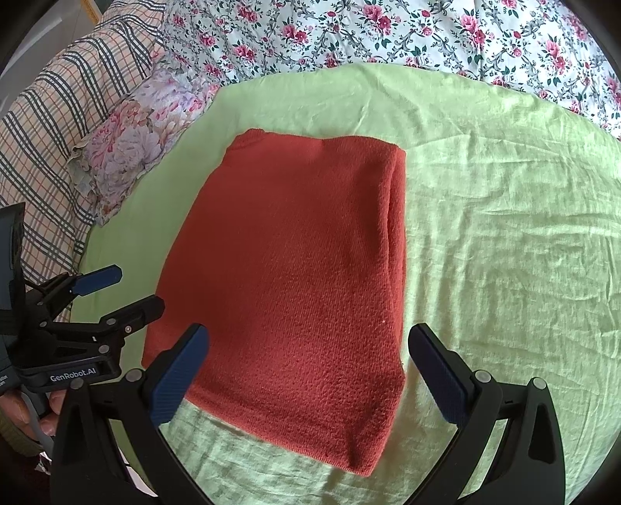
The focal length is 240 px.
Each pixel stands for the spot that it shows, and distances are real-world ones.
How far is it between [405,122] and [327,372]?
0.27 meters

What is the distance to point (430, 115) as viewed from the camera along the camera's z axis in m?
0.23

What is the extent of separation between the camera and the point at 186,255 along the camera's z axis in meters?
0.21

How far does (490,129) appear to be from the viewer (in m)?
0.20

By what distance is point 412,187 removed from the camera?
0.721 ft

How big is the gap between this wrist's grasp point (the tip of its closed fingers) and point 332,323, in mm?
22

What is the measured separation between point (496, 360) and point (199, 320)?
0.23 m

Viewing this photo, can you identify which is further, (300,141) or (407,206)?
(300,141)

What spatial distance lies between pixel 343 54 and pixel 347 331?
0.41m

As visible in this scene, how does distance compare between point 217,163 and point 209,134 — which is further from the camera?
point 209,134

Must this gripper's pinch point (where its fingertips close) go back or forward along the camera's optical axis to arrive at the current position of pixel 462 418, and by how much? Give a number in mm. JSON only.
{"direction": "back", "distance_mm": 80}

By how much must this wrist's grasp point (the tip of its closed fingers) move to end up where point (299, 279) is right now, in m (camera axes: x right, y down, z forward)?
(-0.008, -0.020, 0.037)

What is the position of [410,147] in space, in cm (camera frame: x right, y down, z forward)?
(11.1, -11.8, 22.5)

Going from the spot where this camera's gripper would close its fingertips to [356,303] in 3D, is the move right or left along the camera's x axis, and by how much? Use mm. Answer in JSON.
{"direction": "right", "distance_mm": 28}

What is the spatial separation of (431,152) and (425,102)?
91mm

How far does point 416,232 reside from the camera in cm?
20.1

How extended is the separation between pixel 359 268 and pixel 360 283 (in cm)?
1.1

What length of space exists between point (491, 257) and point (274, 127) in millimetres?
323

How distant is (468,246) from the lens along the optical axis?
17.9cm

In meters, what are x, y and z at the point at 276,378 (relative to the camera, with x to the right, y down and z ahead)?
(-0.022, 0.083, 0.144)

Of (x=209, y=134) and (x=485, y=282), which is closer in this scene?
(x=485, y=282)

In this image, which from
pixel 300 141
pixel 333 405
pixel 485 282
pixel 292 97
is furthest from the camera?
pixel 292 97

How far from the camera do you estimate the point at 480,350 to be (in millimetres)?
132

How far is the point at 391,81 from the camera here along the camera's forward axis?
10.18 inches

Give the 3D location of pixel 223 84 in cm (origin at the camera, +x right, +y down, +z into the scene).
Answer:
(-21.0, -42.0, 44.8)

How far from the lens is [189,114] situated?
44.2 centimetres

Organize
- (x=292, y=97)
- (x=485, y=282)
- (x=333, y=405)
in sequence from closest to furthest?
1. (x=333, y=405)
2. (x=485, y=282)
3. (x=292, y=97)
